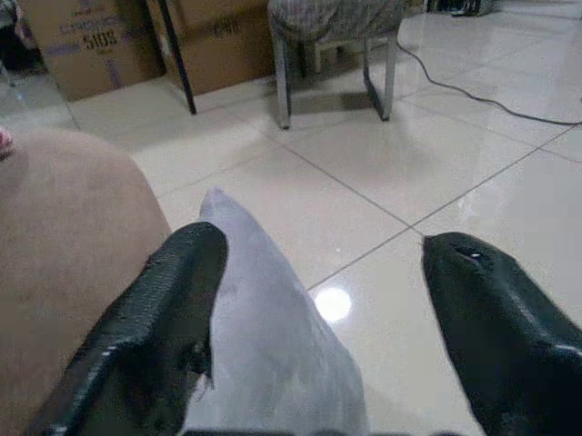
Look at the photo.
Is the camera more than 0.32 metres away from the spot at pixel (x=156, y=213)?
Yes
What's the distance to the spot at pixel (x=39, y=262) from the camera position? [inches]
Roughly 11.9 inches
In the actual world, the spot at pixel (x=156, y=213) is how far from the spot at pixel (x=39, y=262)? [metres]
Roughly 0.144 metres
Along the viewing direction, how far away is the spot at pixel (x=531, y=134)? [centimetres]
Roughly 111.7 centimetres
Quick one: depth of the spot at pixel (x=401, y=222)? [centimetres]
Roughly 88.4 centimetres
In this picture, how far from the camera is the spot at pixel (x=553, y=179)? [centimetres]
Roughly 95.3 centimetres
